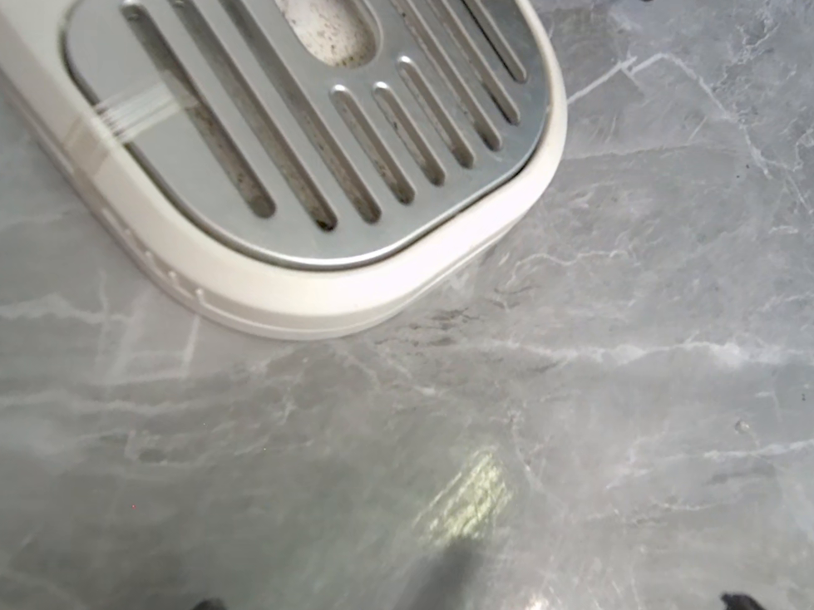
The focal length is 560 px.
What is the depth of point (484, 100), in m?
0.137
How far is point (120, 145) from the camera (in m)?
0.103
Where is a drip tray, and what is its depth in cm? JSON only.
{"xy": [316, 73], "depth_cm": 12.3}
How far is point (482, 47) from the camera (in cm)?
14.1
